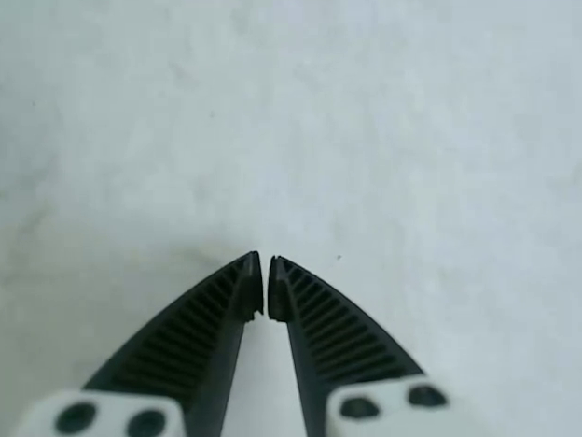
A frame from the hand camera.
Depth reading at point column 112, row 153? Round it.
Answer:
13 cm
How far away from the viewer does point column 300, row 13 sit? Round it.
Answer:
13 cm
Which has the lower depth value, point column 153, row 360 or point column 159, row 32?
Answer:
Point column 153, row 360
What's the spatial distance between point column 510, row 361 and point column 153, row 360? Round it.
Answer:
11 cm
